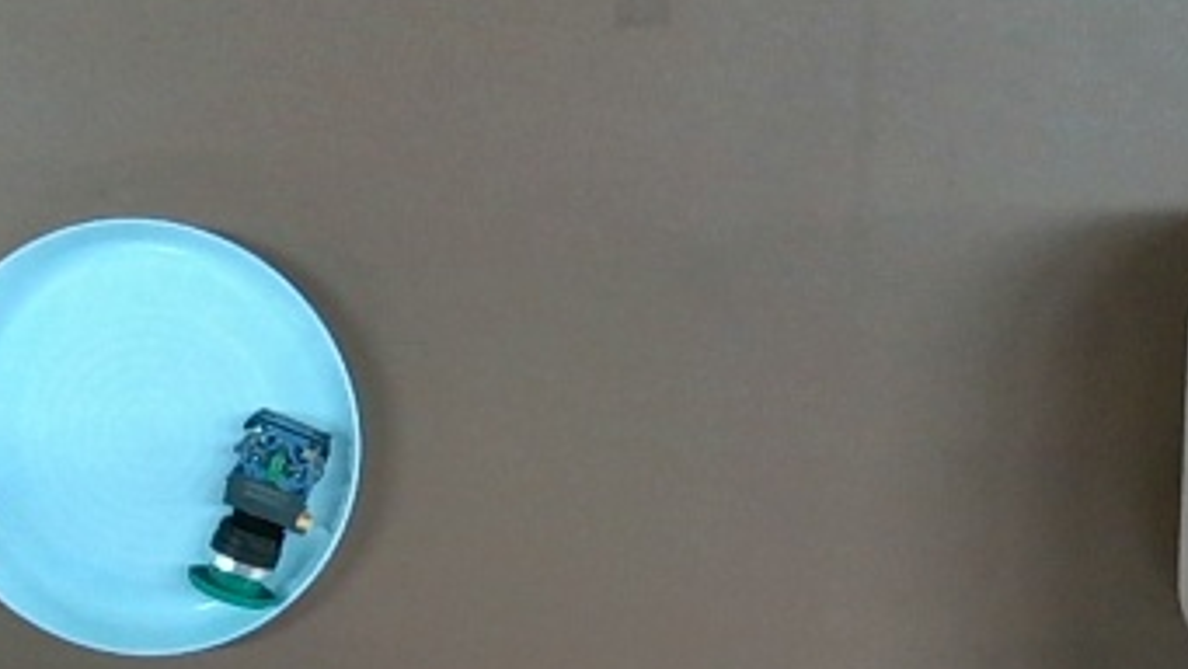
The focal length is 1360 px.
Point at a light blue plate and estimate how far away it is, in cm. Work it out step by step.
Pixel: (109, 357)
Endpoints: (141, 221), (141, 653)
Size in pixels = 653 - 221 = 432 px
Actual size ~ 18.3 cm
Distance = focal length * actual size / size in pixels = 1360 * 18.3 / 432 = 57.6 cm
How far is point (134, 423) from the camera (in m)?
0.574
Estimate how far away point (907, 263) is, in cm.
56.1
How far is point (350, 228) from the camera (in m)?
0.561
